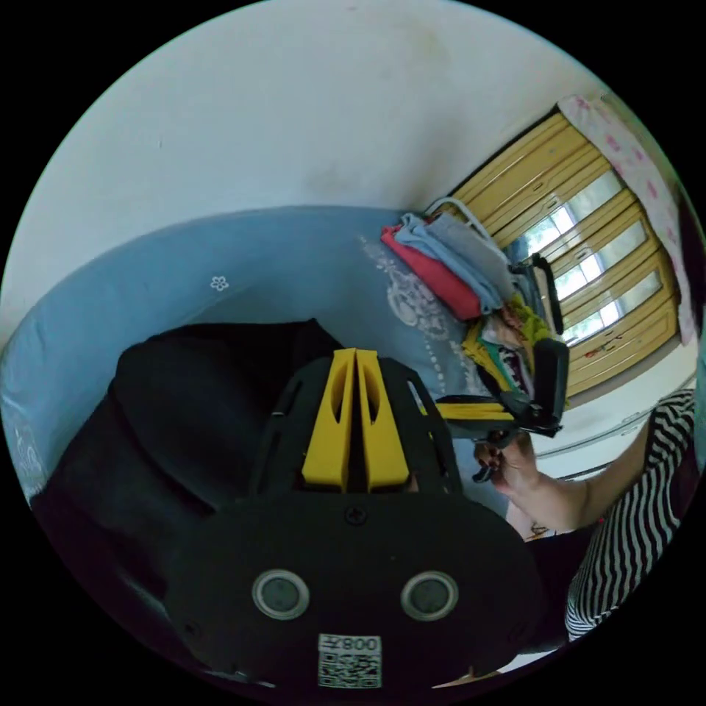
straight-line distance the point at (529,287) to the point at (496,501) (inches):
36.1
nearest pick (the point at (263,325), the point at (529,287)):
point at (263,325)
camera-to-point at (496,501) distance (inches):
18.9
